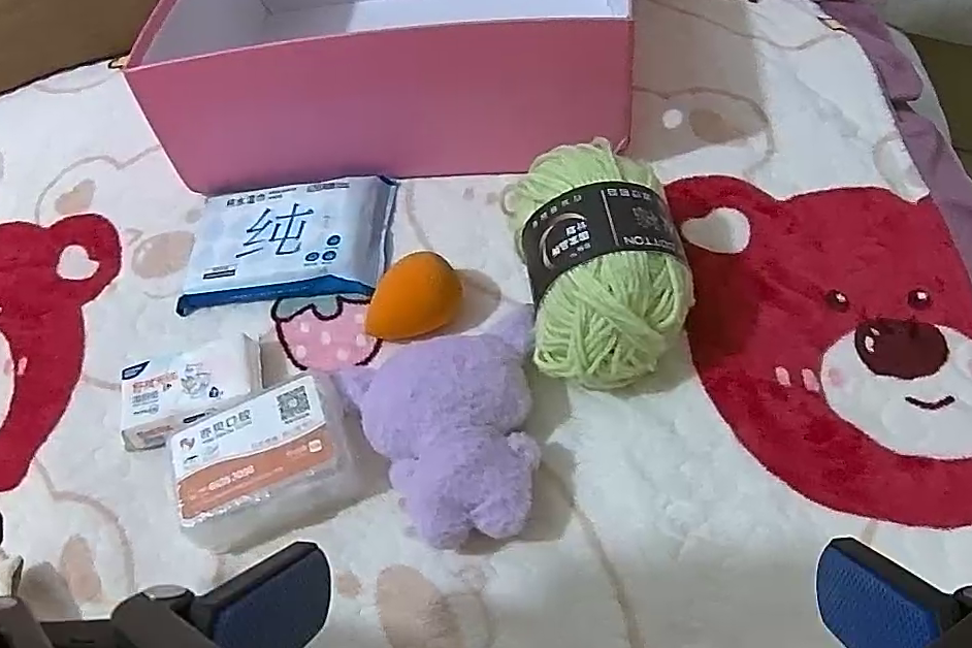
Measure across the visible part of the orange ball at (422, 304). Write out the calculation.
Actual size ≈ 4.2 cm
Edge pixels: (378, 282), (452, 319)
Size in the image = sqrt((452 - 378)^2 + (319 - 282)^2) = 83 px
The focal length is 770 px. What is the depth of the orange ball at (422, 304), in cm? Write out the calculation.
Distance from the camera = focal length * actual size / size in the image = 770 * 4.2 / 83 = 39.0 cm
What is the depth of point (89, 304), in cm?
41.2
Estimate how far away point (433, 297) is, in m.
0.372
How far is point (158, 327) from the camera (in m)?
0.404
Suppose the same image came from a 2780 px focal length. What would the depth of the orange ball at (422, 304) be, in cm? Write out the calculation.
Distance from the camera = focal length * actual size / size in the image = 2780 * 4.2 / 83 = 140.7 cm
